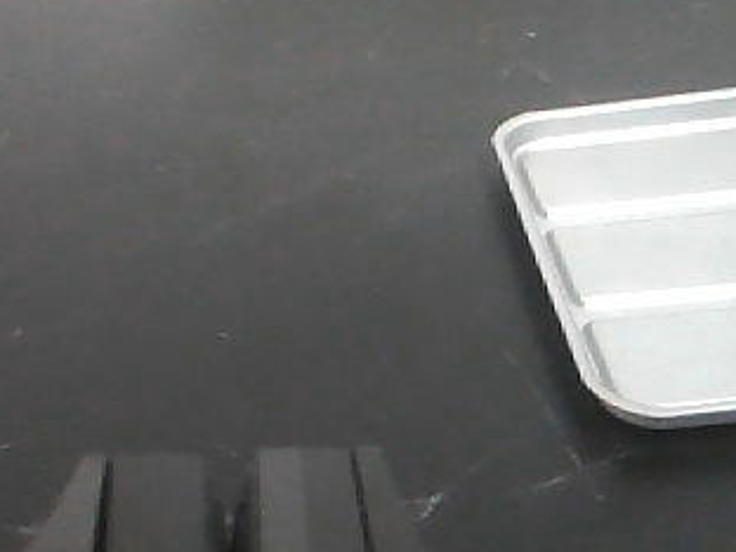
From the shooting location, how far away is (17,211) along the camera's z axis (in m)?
0.402

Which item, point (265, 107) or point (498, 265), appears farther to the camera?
point (265, 107)

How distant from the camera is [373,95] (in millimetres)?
450

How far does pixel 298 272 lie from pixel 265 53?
0.508ft

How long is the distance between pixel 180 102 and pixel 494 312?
0.584 ft

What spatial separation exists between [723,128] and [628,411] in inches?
5.73

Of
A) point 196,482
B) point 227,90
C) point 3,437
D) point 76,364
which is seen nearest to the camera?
point 196,482

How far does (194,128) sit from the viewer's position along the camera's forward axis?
440 millimetres

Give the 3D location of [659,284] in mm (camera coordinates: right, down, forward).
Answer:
(83, 2, 346)

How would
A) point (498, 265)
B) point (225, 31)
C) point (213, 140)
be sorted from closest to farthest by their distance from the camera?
point (498, 265) → point (213, 140) → point (225, 31)

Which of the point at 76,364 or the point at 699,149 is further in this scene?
the point at 699,149

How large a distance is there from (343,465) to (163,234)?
286 mm

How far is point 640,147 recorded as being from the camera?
0.401 meters

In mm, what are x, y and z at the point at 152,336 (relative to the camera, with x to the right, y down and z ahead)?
(-64, 18, 345)

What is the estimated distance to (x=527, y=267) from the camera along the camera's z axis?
0.360 metres

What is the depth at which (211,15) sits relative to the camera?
51.9 cm

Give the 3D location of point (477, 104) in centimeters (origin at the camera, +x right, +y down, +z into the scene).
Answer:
(4.1, -6.4, 43.9)

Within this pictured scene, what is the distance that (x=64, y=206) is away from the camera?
403 mm

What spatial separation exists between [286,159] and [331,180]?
0.023 metres

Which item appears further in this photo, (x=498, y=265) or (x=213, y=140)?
(x=213, y=140)

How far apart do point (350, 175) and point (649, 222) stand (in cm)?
10.1

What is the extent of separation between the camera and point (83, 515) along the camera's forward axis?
9.9 cm

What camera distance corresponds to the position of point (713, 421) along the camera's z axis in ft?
0.988
